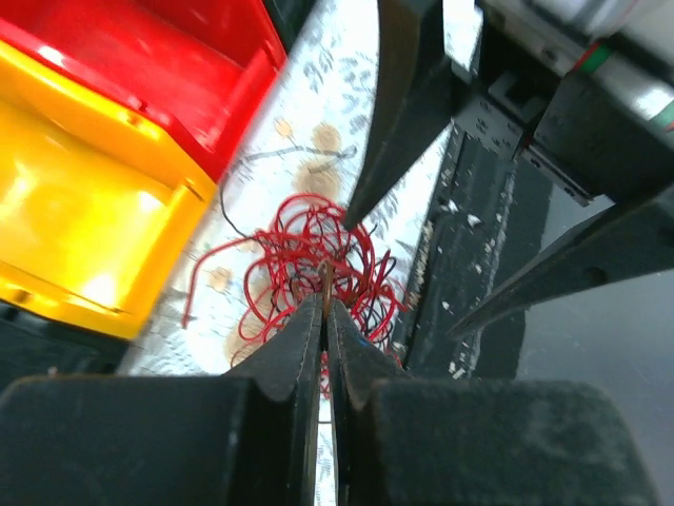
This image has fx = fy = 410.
distance from camera to point (181, 191)?
I'd say 0.274 m.
Give me the depth of point (34, 241).
Its depth is about 0.278 m.
Of the two, point (630, 110) and point (145, 352), which is closest to the camera?
Point (630, 110) is closer to the camera.
distance from camera to point (492, 157)?
Its depth is about 0.431 m.
From where this photo was taken, how far away is point (251, 216)?
The camera is 0.334 m from point (251, 216).
the depth at point (558, 211)?
0.452 m from the camera.
Find the distance between point (145, 352) and point (251, 216).
approx 0.128 m
